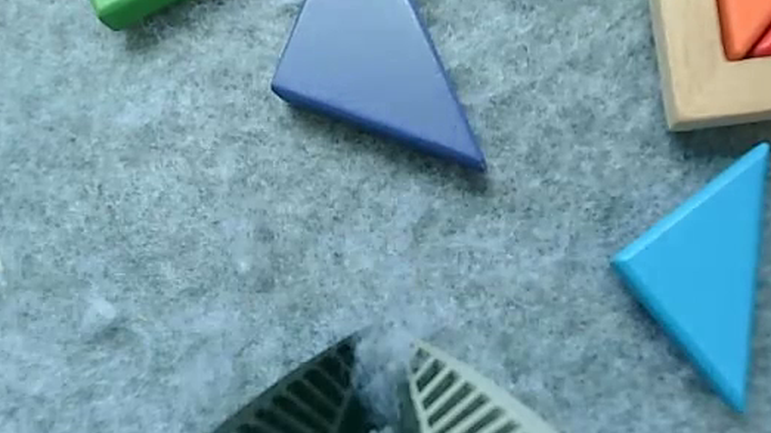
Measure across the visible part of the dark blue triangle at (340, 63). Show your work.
Real size ≈ 3.2 cm
Opposite edges: (275, 93), (424, 26)
Size in pixels = √((424 − 275)² + (93 − 26)²) = 163 px
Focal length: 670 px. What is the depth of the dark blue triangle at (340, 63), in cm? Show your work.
Depth = focal length × real size ÷ size in pixels = 670 × 3.2 ÷ 163 = 13.2 cm
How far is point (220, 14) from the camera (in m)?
0.15
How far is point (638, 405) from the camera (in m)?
0.12
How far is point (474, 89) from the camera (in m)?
0.14
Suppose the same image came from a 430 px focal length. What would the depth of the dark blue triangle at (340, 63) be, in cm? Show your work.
Depth = focal length × real size ÷ size in pixels = 430 × 3.2 ÷ 163 = 8.4 cm
